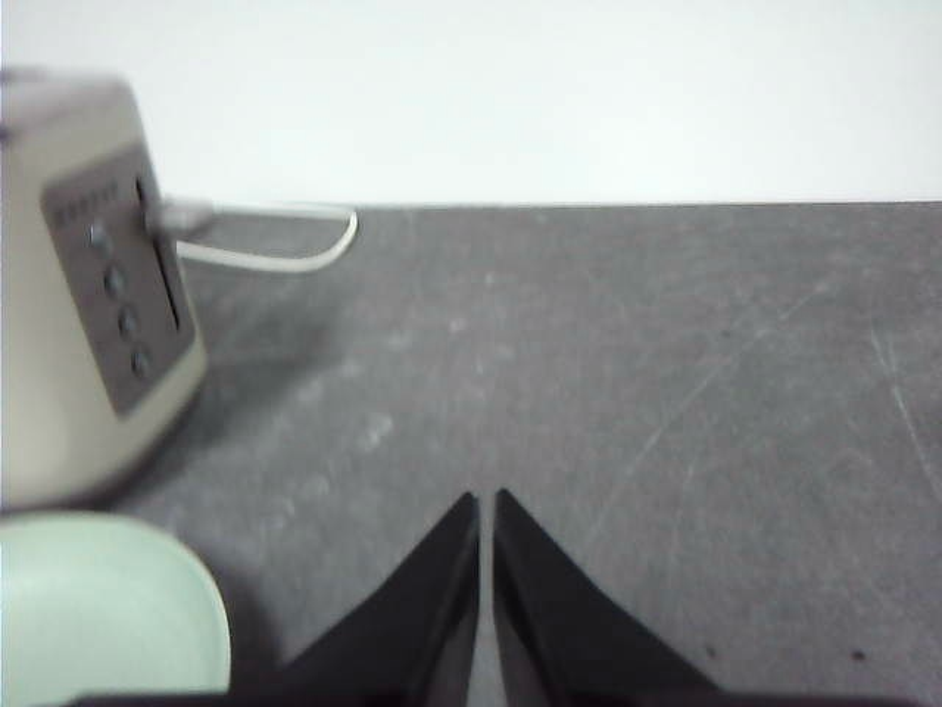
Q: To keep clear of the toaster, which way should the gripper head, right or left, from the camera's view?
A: right
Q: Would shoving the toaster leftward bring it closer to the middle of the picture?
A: no
